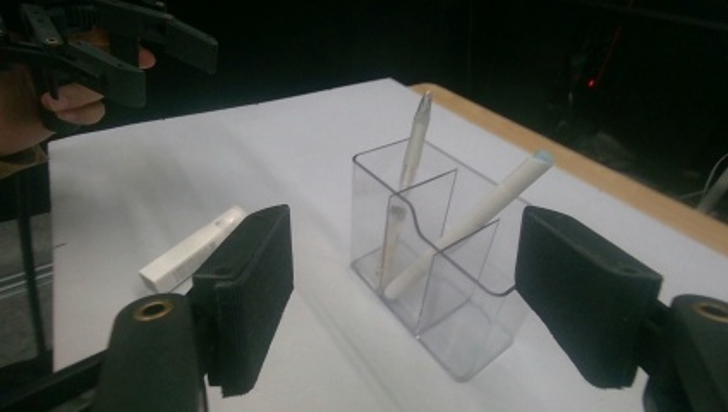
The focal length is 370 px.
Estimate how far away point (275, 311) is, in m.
0.080
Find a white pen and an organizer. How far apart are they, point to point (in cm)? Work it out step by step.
White pen: at (534, 167), depth ≈ 20.5 cm
Organizer: at (455, 304), depth ≈ 20.5 cm
Difference in the image plane ≈ 8.7 cm
Depth difference = 20.5 − 20.5 = 0.0 cm
Straight-line distance = √(difference in the image plane² + depth difference²) = √(8.7² + 0.0²) = 8.7 cm
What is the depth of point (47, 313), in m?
0.984
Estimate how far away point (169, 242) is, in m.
0.316
